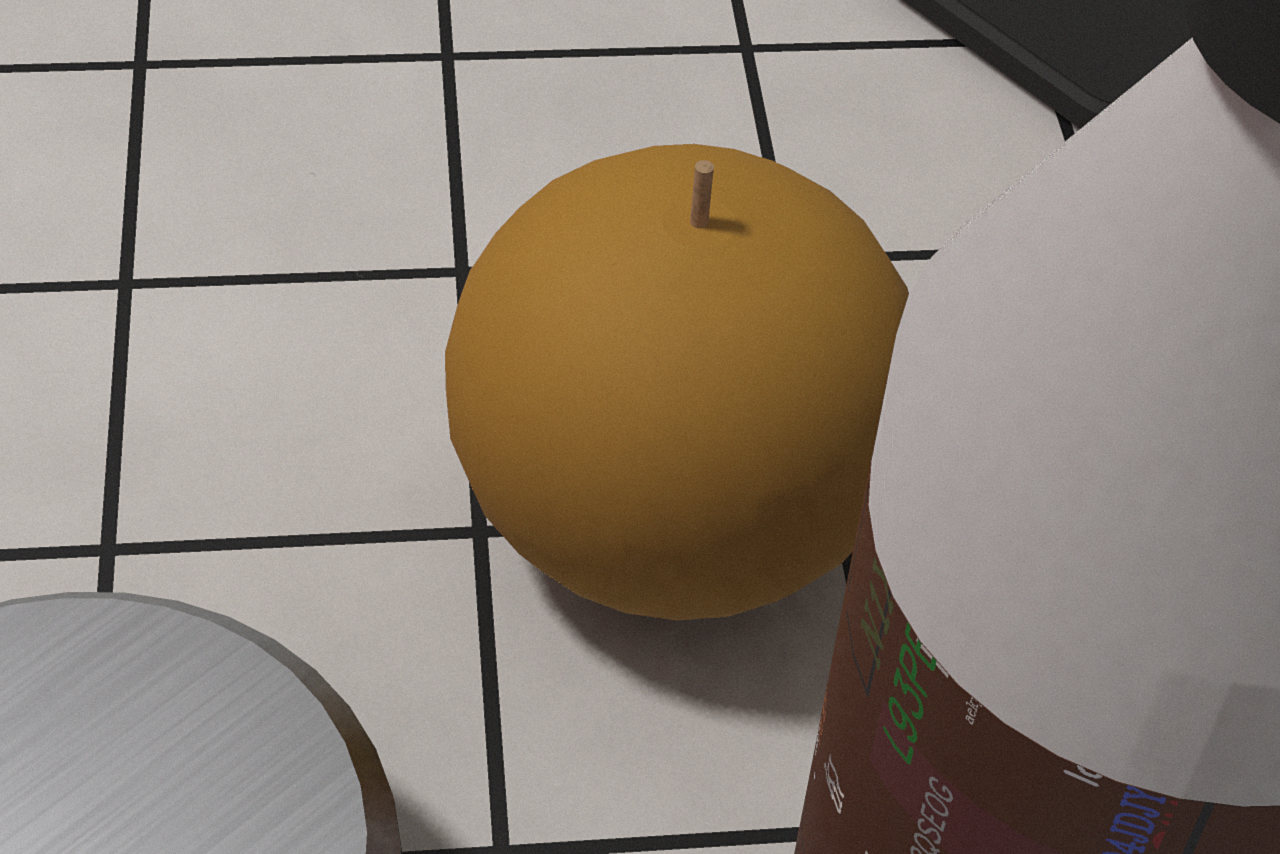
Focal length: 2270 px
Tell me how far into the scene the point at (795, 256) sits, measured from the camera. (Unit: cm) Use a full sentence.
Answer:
The range from the camera to the point at (795, 256) is 30.7 cm.
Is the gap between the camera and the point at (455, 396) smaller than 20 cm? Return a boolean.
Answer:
False
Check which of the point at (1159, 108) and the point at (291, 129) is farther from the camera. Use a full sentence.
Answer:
Between the point at (1159, 108) and the point at (291, 129), the one lying at greater depth is the point at (291, 129).
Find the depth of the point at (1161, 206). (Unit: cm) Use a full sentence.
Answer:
The camera sees the point at (1161, 206) at a depth of 17.9 cm.
